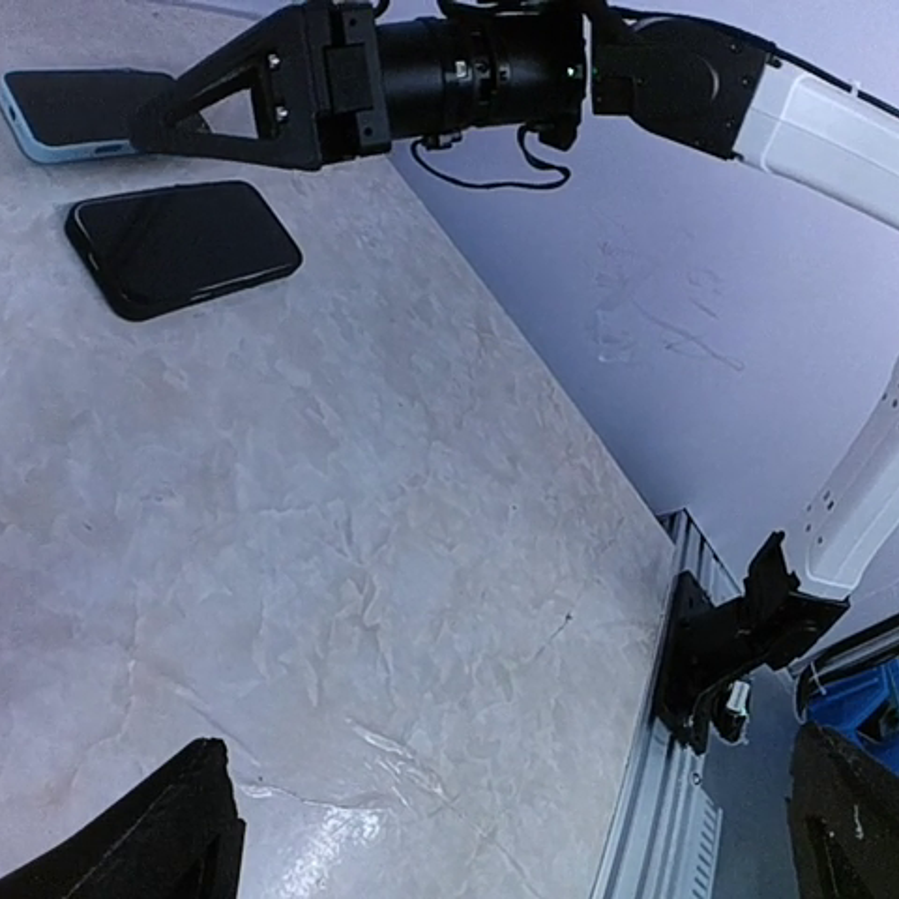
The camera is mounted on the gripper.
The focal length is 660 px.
Input: How much more must the gripper move forward for its fingers to be level with the black phone case near 124,308? Round it. Reply in plain English.
Output: Close to 22 centimetres.
Input: State the lateral offset of the black phone case near 124,308 with respect to the gripper tips. Round it. Reply in plain English.
Output: I'd say 18 centimetres to the left.
